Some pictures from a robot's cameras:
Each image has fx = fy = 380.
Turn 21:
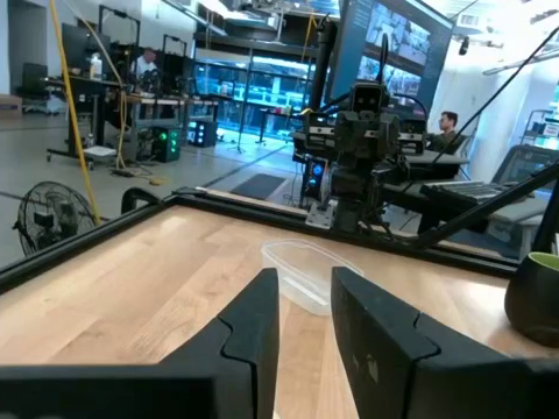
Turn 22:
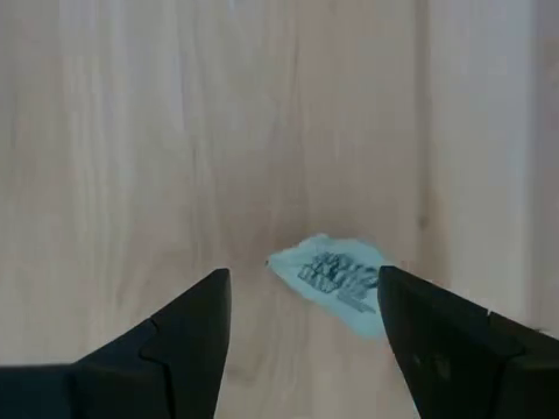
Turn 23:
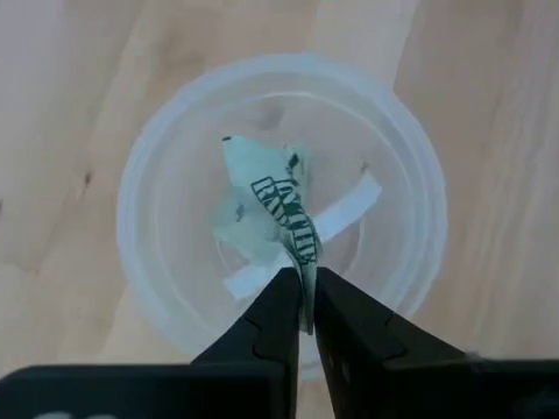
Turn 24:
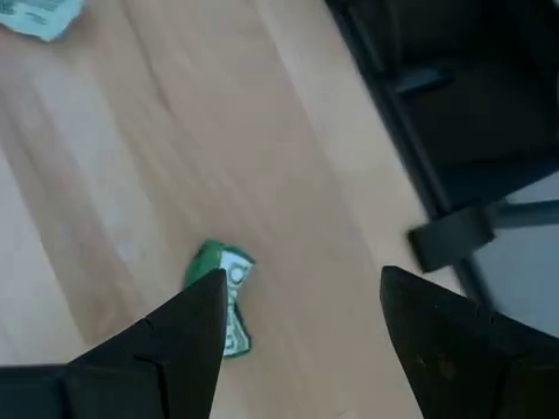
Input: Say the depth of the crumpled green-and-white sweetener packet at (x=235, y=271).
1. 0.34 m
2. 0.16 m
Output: 2.
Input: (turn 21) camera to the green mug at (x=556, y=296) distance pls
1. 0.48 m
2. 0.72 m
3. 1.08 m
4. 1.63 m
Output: 1.
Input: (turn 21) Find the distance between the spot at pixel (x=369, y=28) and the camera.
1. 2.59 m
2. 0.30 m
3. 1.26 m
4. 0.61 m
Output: 3.
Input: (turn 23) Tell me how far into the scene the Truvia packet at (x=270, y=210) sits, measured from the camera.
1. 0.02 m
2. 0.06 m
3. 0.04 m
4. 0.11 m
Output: 4.
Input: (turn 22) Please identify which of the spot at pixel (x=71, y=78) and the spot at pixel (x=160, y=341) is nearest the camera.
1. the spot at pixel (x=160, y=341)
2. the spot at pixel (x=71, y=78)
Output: 1.
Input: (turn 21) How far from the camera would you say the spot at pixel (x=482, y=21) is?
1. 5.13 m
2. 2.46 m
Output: 1.
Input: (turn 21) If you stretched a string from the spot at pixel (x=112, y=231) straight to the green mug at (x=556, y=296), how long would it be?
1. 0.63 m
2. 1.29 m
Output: 1.
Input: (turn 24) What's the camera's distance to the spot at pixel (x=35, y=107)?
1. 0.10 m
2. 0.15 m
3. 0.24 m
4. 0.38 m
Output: 2.
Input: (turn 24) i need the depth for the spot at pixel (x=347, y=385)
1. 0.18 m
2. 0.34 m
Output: 1.
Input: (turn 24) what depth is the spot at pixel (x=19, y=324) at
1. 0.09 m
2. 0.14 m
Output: 2.
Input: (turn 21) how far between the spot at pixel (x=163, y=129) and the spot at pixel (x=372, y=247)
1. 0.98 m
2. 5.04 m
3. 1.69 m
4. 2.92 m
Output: 2.
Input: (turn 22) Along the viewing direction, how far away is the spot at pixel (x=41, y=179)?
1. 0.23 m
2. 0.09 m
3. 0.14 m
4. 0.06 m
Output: 3.
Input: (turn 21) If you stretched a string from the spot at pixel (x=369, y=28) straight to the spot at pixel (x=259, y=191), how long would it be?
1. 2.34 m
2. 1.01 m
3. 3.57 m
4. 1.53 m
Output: 3.
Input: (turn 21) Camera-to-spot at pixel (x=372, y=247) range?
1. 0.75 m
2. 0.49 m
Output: 1.
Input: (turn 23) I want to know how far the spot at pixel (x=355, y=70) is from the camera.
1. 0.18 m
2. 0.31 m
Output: 1.
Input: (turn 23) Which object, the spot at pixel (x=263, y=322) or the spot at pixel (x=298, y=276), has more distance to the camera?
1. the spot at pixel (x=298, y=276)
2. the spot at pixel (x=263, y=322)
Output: 1.
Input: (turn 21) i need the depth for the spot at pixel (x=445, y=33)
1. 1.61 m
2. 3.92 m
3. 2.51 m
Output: 1.
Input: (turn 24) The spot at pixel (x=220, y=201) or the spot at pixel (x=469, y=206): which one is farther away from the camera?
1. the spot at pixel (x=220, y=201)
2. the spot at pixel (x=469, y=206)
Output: 2.
